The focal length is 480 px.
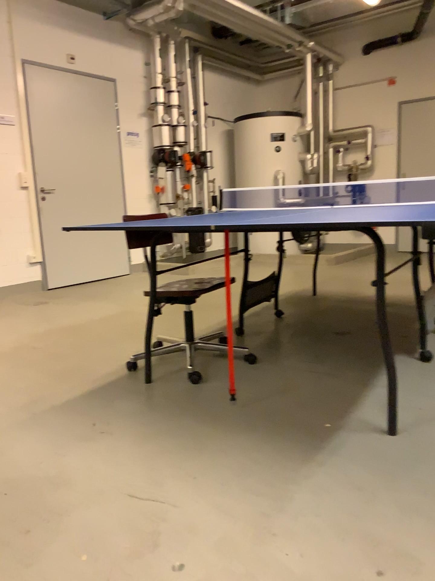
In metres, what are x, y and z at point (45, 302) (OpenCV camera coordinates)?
(-1.52, 0.16, 4.27)

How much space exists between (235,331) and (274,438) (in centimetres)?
130

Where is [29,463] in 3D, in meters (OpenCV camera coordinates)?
(-0.63, 0.60, 1.61)

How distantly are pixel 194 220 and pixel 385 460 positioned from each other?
1026mm

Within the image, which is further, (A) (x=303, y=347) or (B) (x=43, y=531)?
(A) (x=303, y=347)

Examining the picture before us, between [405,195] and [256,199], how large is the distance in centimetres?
96

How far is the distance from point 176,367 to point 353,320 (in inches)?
54.3

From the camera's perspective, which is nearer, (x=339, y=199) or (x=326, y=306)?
(x=339, y=199)

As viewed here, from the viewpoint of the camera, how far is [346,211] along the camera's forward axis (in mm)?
1603

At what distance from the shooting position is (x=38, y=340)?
308 centimetres

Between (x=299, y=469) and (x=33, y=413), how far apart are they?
44.5 inches

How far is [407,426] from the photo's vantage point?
1747mm

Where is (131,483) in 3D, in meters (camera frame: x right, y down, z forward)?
(-0.26, 0.60, 1.46)

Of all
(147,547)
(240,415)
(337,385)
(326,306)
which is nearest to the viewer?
(147,547)

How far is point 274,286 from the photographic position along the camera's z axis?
3189 mm

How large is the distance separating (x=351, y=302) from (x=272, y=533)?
2.75 metres

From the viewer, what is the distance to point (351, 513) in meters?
1.27

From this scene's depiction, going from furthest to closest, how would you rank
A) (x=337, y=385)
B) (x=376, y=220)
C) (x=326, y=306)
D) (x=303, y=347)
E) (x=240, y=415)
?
(x=326, y=306), (x=303, y=347), (x=337, y=385), (x=240, y=415), (x=376, y=220)

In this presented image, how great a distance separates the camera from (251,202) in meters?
3.25

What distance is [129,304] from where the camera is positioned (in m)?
3.99

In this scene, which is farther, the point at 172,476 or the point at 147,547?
the point at 172,476

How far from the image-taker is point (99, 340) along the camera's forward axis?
3.01 m

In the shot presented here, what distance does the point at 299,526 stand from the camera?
1229 mm
